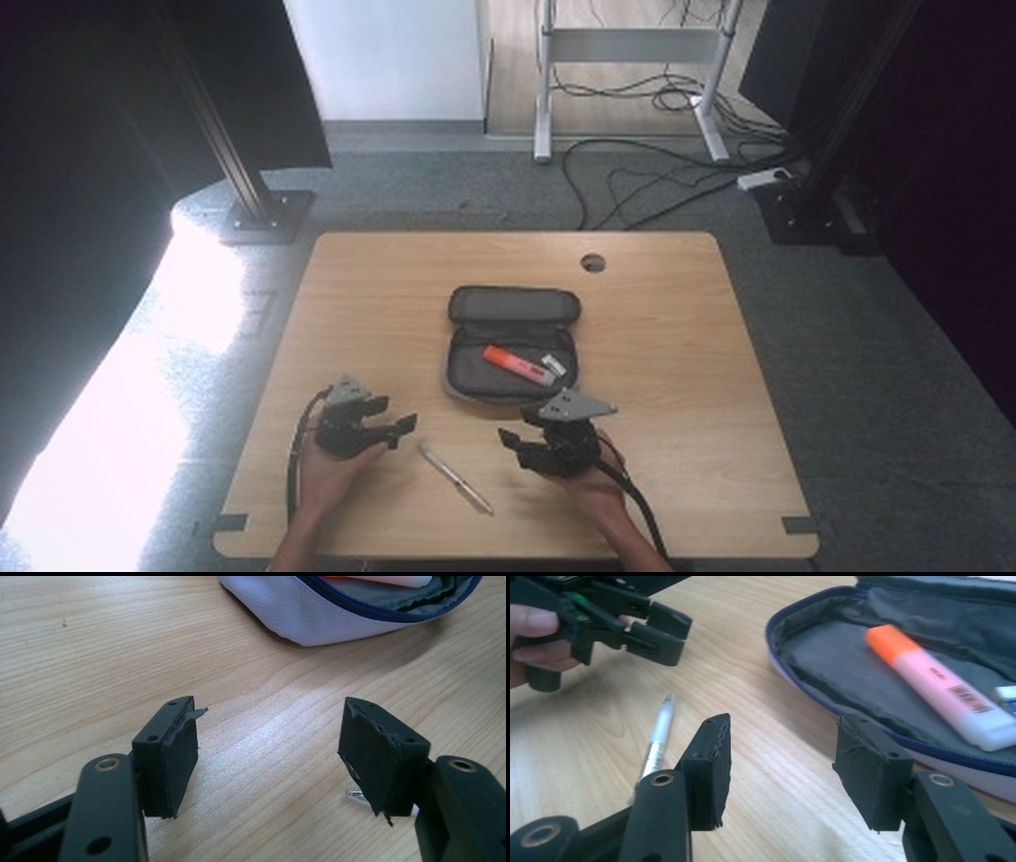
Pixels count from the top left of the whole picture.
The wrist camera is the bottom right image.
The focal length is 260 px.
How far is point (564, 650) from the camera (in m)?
0.212
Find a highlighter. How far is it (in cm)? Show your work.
Location: (937, 688)
Edges: (866, 634), (1011, 745)
Apparent size = √((1011 - 866)² + (745 - 634)²) = 183 px
Real size ≈ 12.0 cm
Depth = focal length · real size / apparent size = 260 · 12.0 / 183 = 17.0 cm
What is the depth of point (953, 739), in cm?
14.6
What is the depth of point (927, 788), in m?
0.062
